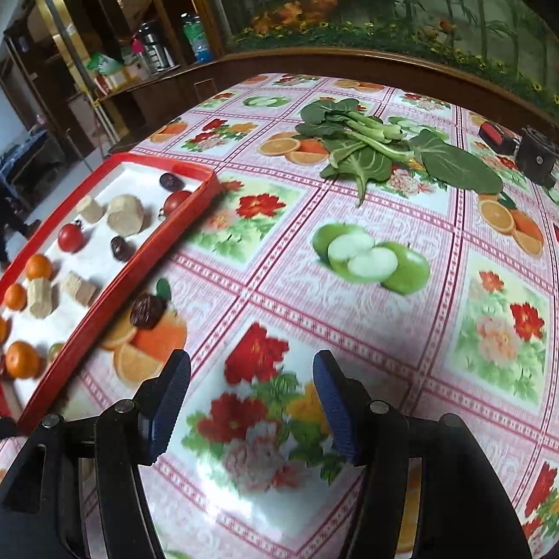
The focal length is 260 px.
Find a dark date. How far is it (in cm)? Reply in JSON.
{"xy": [148, 307], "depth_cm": 17.3}
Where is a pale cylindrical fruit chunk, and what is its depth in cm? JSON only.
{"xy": [125, 208], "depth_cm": 21.3}
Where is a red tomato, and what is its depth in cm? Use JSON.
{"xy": [70, 239], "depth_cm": 23.2}
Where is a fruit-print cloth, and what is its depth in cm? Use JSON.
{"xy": [251, 478], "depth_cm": 11.4}
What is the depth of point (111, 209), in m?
0.214
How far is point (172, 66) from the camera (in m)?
1.088
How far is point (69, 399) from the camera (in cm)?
16.1
